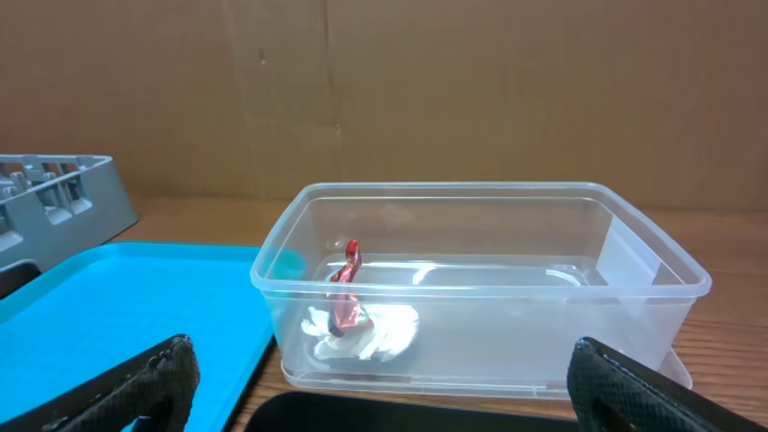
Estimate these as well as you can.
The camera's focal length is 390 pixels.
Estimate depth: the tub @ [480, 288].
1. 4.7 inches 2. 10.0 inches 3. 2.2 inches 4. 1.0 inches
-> 2
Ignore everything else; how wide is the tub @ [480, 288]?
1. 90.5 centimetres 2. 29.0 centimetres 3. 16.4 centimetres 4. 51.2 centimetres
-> 2
